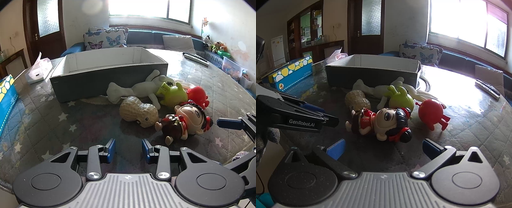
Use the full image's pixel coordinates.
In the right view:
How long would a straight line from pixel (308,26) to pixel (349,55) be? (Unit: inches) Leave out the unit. 109.3
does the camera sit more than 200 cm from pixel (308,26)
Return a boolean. true
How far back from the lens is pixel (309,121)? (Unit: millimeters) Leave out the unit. 115
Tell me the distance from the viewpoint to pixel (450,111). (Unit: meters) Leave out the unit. 0.267
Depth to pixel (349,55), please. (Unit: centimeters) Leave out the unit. 235.5
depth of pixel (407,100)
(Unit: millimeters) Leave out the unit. 212
